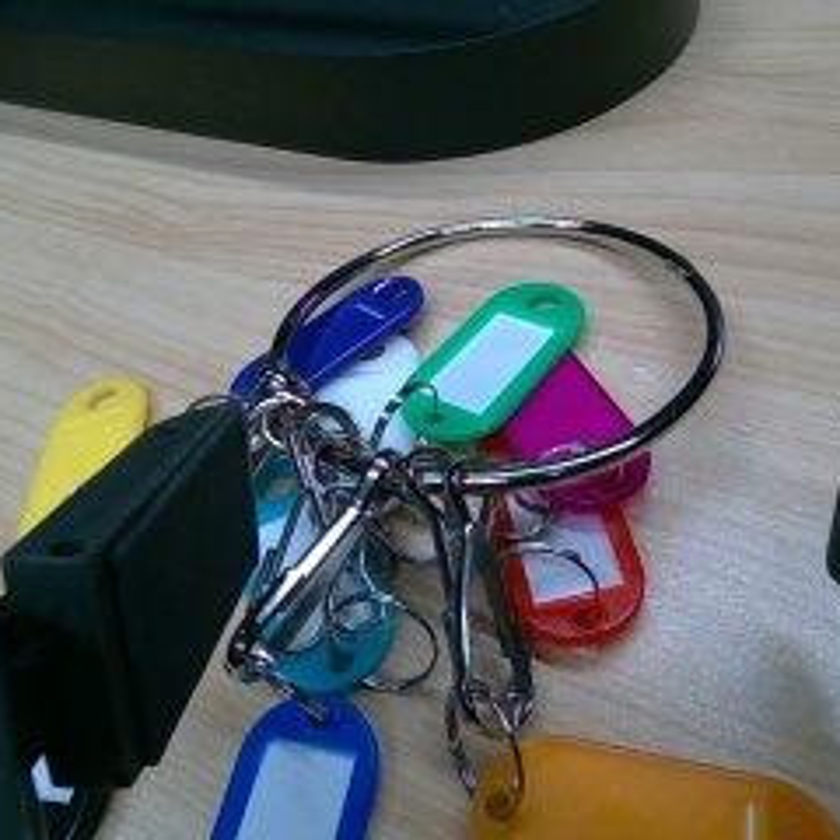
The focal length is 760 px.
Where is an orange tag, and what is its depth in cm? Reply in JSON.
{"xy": [607, 792], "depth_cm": 10.0}
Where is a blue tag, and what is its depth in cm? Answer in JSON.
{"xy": [302, 789], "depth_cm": 10.8}
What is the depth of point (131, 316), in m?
0.182
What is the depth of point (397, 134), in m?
0.197
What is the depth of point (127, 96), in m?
0.228
